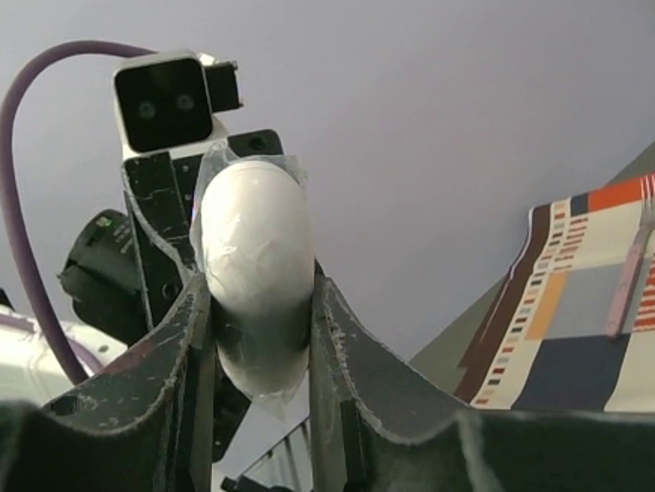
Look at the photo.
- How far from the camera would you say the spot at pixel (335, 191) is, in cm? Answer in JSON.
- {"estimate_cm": 75.9}
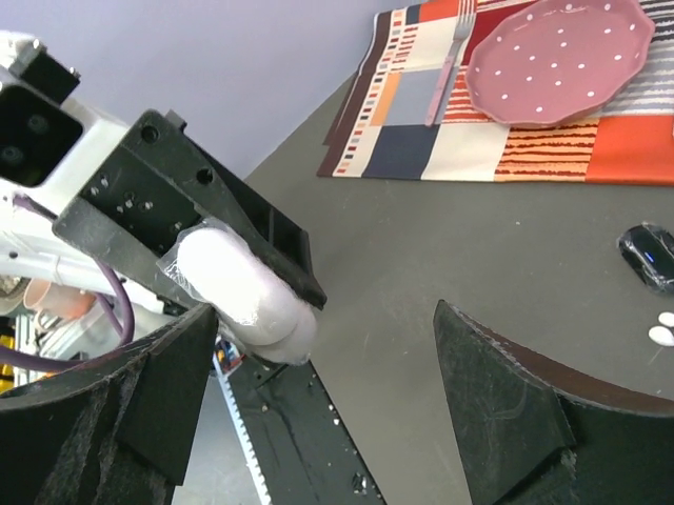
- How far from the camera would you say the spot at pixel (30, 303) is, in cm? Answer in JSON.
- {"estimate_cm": 75.5}
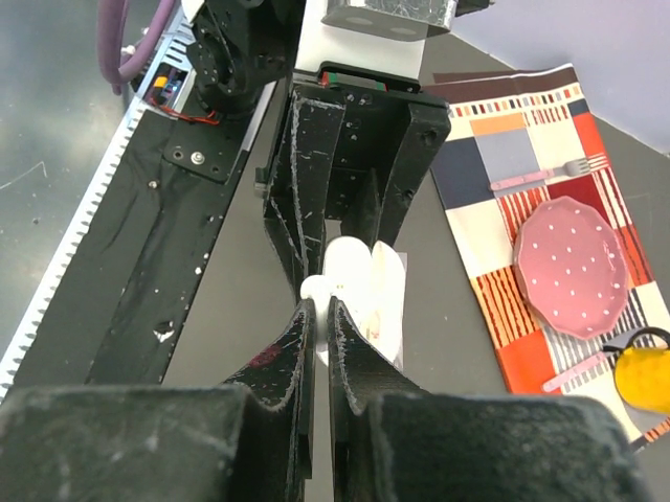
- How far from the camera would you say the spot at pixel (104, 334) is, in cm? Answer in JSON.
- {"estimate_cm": 37.5}
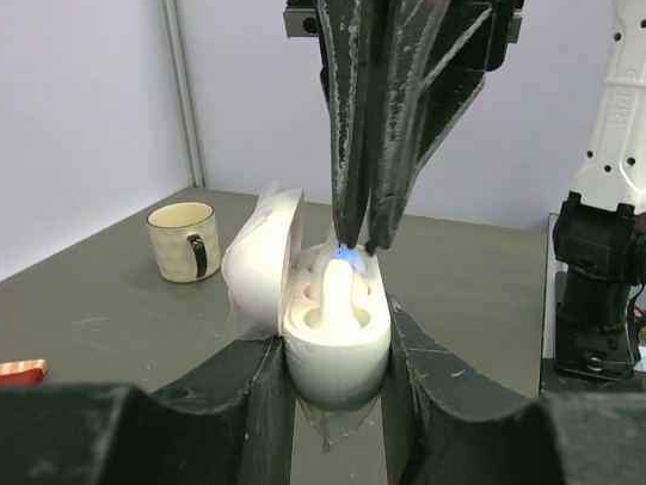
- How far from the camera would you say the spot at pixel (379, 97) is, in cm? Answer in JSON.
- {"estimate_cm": 10.5}
